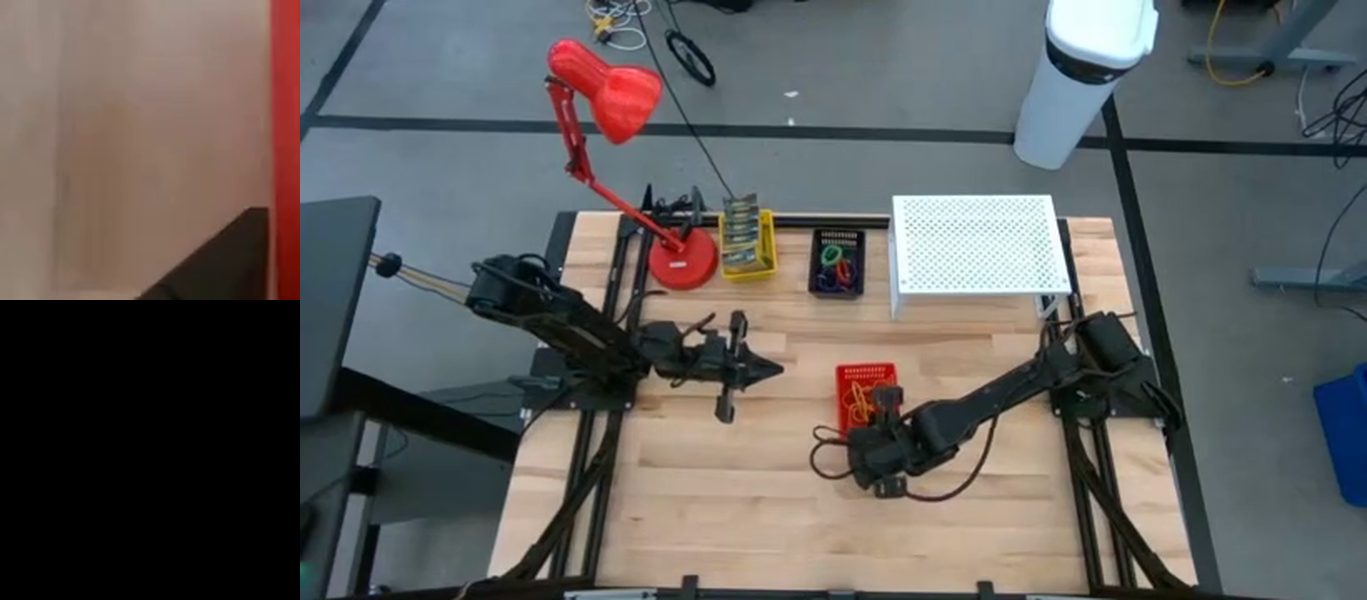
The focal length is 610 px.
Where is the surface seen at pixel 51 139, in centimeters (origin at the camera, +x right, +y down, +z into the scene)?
(-2.1, -0.2, 14.4)

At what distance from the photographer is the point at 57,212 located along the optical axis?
0.144 meters

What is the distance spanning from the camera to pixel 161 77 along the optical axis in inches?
5.64

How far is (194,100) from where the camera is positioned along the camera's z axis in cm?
14.4

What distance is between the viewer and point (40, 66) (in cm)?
14.3

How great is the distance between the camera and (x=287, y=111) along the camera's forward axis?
0.269 feet

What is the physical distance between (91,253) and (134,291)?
13 mm

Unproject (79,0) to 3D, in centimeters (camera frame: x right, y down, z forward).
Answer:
(-1.5, -3.4, 14.3)

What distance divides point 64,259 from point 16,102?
0.120 ft

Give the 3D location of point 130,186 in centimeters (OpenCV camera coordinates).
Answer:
(-0.4, 0.8, 14.4)

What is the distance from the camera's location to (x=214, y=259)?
83 mm

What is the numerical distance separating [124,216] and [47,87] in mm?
34

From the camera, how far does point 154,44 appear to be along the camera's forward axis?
5.63 inches

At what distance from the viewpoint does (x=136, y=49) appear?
14.3 cm

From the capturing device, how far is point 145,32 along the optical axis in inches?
5.63
